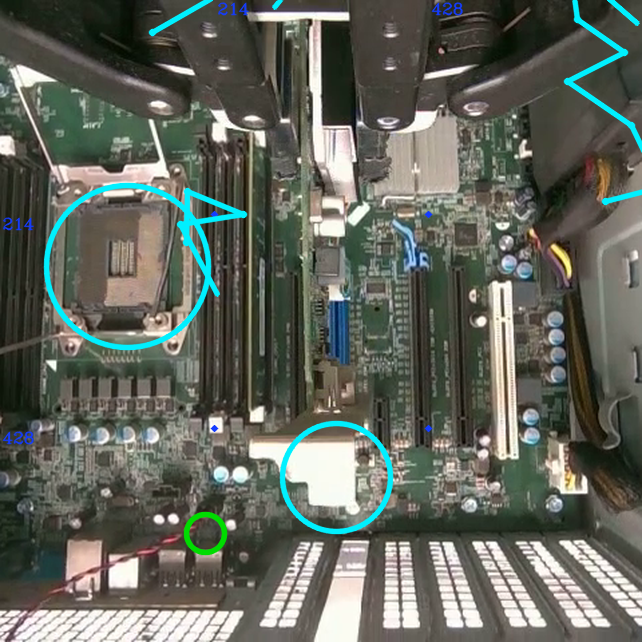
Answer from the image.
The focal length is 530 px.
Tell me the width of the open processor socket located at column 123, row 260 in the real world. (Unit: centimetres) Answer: 7.7 centimetres
